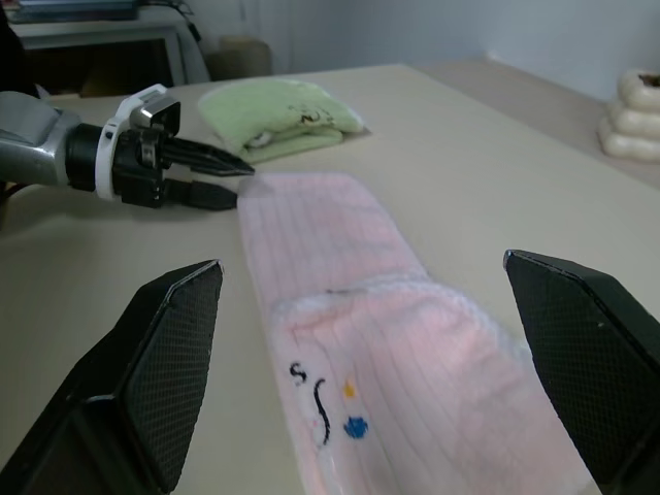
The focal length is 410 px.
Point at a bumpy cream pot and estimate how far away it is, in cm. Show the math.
Location: (635, 114)
Edge pixels: (629, 71), (629, 158)
Size in the image = 158 − 71 = 87 px
Actual size ≈ 10.5 cm
Distance = focal length × actual size / size in the image = 410 × 10.5 / 87 = 49.5 cm
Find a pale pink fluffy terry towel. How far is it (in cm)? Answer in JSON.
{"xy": [344, 330], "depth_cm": 25.7}
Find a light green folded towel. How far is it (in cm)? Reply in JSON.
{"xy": [277, 114], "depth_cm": 43.3}
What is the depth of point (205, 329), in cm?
8.7
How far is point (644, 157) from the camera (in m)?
0.468
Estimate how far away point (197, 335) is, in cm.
8.2
